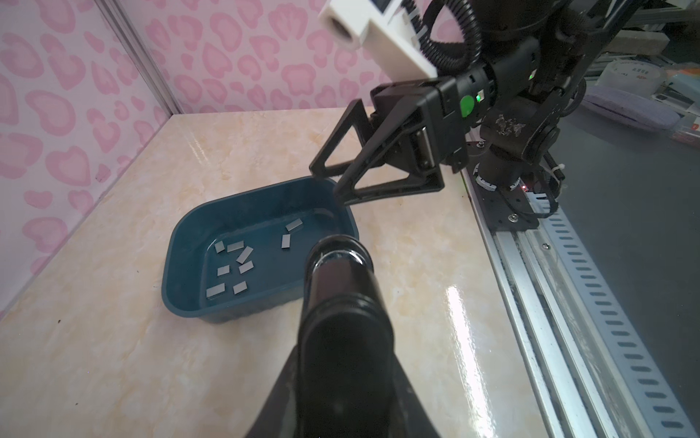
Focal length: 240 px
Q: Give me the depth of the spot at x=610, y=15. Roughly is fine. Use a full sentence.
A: From the lens, the spot at x=610, y=15 is about 20 cm away.
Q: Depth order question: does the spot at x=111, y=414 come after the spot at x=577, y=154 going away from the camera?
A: No.
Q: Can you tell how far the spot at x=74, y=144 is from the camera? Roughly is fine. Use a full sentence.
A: The estimated depth of the spot at x=74, y=144 from the camera is 48 cm.
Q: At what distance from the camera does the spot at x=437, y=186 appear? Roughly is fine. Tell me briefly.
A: The scene depth at the spot at x=437, y=186 is 18 cm.
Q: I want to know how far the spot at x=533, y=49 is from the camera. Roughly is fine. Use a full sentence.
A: From where the picture was taken, the spot at x=533, y=49 is about 20 cm away.
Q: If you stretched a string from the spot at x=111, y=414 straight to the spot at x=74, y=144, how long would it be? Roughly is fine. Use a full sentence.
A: In the real scene, the spot at x=111, y=414 and the spot at x=74, y=144 are separated by 48 cm, point to point.
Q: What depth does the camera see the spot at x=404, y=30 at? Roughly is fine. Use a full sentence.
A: The camera sees the spot at x=404, y=30 at a depth of 17 cm.
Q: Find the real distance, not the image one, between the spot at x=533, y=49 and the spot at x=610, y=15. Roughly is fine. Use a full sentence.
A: The Euclidean distance from the spot at x=533, y=49 to the spot at x=610, y=15 measures 7 cm.
